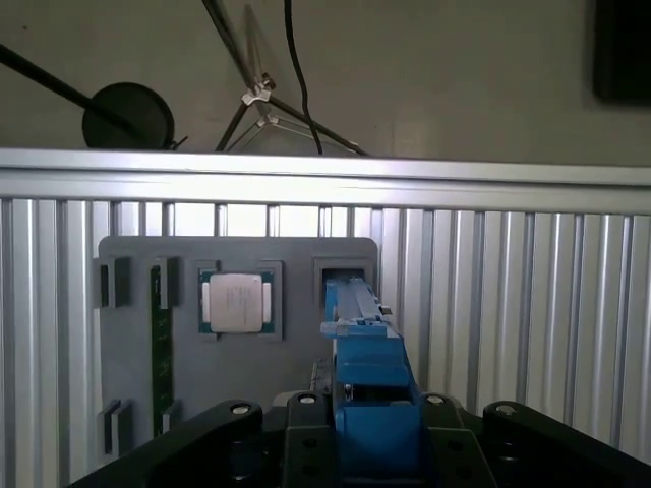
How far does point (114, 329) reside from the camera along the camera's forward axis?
0.971 ft

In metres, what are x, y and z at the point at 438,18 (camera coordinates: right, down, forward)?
(0.324, -0.658, 1.137)

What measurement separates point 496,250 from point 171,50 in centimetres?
107.6

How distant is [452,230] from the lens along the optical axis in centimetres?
31.4

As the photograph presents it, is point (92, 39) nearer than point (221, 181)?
No

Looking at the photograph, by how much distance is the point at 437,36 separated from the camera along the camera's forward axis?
1.14m

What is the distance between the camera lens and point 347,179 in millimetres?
309

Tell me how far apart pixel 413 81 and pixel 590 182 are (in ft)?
3.00

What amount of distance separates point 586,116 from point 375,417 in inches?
53.10

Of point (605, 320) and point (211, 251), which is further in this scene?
point (605, 320)

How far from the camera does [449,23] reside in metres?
1.14

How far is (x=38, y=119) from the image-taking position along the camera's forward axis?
41.77 inches

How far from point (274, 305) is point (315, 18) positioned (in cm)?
107.1

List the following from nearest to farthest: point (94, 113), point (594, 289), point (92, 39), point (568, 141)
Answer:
point (594, 289) < point (94, 113) < point (92, 39) < point (568, 141)

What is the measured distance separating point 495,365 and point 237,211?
23.4cm

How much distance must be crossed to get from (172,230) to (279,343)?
117mm

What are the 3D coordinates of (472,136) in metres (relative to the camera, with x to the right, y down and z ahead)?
(0.417, -0.320, 1.135)

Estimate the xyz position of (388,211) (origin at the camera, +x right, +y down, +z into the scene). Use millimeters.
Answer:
(48, -29, 311)

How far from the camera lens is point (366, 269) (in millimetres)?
293

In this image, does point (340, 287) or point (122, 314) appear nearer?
point (340, 287)

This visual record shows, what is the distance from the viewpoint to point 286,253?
30.1cm

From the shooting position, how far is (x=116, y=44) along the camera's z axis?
1.06m

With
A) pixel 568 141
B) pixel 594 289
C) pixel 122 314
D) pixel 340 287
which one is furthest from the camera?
pixel 568 141
